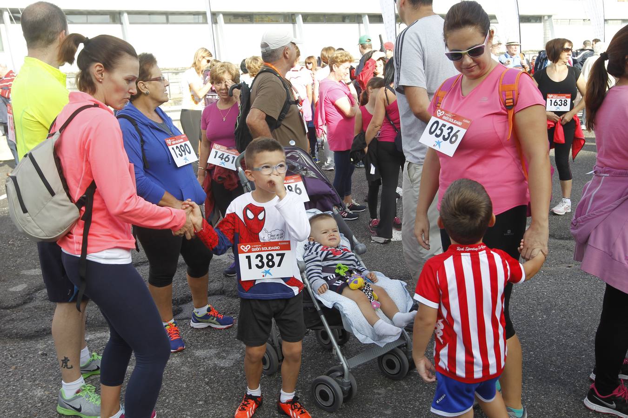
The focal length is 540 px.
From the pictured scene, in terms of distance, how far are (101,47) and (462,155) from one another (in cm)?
168

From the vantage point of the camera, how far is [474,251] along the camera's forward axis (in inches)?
83.4

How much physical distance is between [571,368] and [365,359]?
1.24 m

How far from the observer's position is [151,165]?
3.31 metres

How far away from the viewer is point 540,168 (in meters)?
2.33

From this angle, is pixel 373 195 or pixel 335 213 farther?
pixel 373 195

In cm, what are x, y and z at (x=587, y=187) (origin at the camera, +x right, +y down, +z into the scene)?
(146, -12, 287)

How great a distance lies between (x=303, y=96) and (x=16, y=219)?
7.71 meters

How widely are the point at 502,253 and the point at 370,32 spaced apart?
30619 mm

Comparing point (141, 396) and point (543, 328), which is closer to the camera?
point (141, 396)

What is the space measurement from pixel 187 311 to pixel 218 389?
127 cm

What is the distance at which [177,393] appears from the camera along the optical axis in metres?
3.13

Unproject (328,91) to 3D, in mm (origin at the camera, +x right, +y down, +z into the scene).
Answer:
(197, -1588, 7207)

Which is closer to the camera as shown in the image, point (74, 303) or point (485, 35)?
point (485, 35)

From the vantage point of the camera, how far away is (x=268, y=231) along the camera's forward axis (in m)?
2.76

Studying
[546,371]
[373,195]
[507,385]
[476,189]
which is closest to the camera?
[476,189]

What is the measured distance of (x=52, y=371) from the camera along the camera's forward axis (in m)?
3.41

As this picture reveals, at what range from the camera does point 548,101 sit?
20.2ft

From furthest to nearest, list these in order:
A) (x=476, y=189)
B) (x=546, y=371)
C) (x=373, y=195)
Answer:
(x=373, y=195), (x=546, y=371), (x=476, y=189)

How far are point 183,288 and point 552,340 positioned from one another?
9.83ft

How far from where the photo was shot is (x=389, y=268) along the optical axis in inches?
197

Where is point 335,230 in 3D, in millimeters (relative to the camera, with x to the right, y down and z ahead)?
(137, 140, 3469)

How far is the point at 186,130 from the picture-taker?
286 inches
